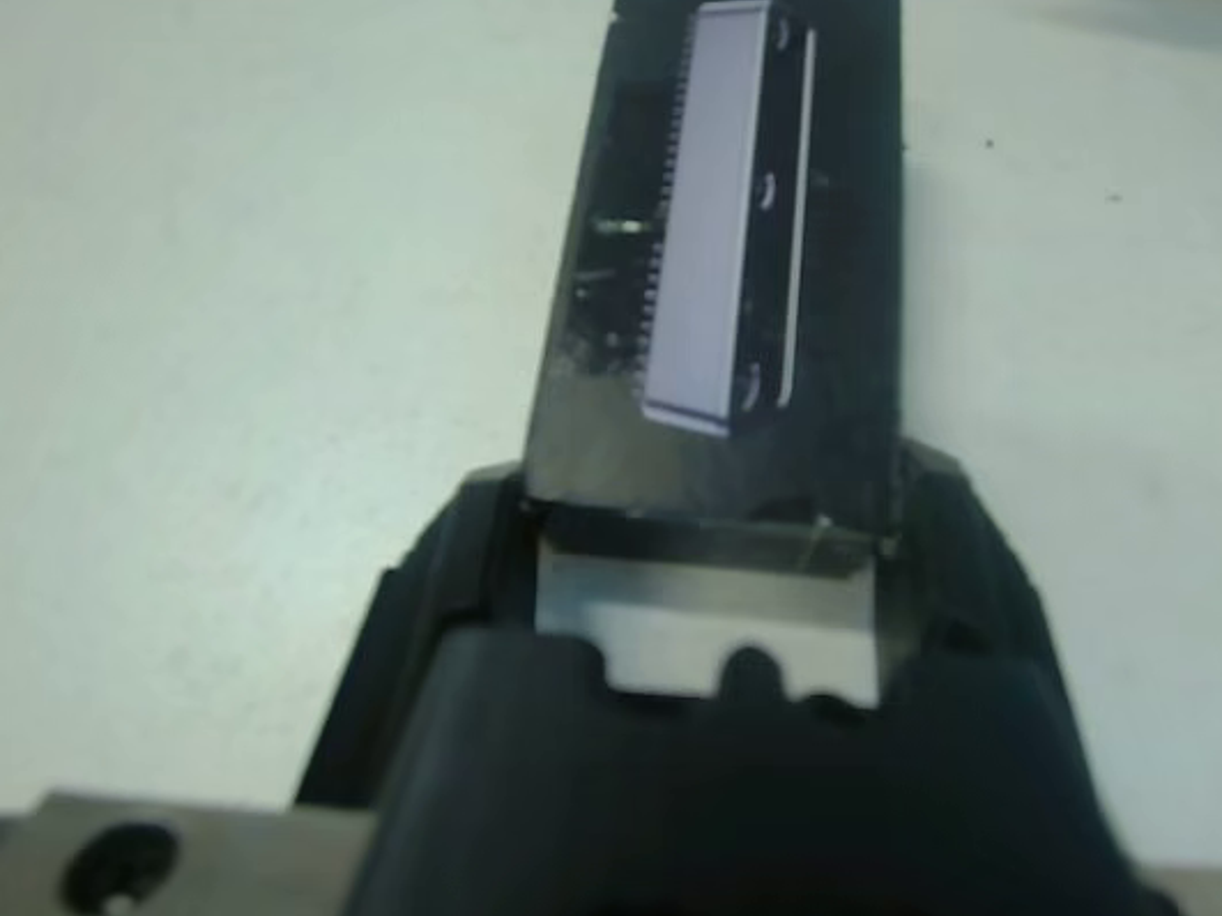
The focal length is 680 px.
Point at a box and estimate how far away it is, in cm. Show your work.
Pixel: (719, 408)
Endpoints: (562, 263), (898, 270)
Span in pixels = √((898 - 562)² + (270 - 263)²) = 336 px
Physical span ≈ 5.1 cm
Depth = focal length × physical span / span in pixels = 680 × 5.1 / 336 = 10.3 cm
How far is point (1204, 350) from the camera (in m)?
0.138
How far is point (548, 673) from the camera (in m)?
0.056
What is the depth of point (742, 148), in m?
0.107
